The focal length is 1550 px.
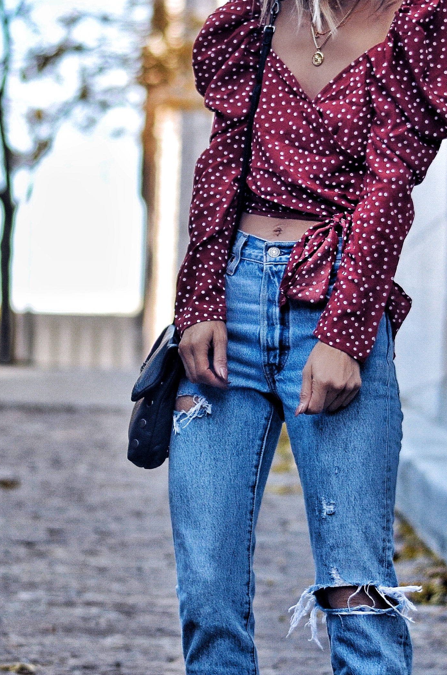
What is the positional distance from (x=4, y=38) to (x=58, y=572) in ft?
56.2

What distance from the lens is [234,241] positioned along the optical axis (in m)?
3.10

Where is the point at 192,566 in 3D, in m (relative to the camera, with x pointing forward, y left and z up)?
(3.01, 0.06, -0.45)

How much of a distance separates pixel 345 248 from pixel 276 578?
12.9ft

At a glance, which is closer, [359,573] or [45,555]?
[359,573]

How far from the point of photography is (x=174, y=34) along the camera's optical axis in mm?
23183

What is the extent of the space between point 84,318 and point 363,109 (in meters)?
36.3

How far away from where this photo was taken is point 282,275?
301 cm

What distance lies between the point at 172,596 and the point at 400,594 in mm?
3567

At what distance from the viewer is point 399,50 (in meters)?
2.99

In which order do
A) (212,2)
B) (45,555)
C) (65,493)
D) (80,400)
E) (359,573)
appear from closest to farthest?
1. (359,573)
2. (45,555)
3. (65,493)
4. (80,400)
5. (212,2)

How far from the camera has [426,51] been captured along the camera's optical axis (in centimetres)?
298

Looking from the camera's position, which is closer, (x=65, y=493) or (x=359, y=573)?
(x=359, y=573)

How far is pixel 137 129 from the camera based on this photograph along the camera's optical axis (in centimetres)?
2332

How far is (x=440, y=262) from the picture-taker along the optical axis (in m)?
9.71

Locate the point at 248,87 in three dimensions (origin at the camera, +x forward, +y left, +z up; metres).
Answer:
(3.14, -0.05, 0.51)

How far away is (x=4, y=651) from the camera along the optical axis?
5.35 meters

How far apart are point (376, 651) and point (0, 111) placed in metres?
20.7

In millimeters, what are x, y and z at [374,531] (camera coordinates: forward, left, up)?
(2947, -288, -370)

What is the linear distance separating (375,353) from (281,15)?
0.75m

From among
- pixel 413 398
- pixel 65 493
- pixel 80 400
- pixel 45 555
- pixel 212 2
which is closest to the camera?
pixel 45 555

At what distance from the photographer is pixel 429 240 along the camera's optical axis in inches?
401

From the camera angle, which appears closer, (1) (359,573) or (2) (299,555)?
(1) (359,573)
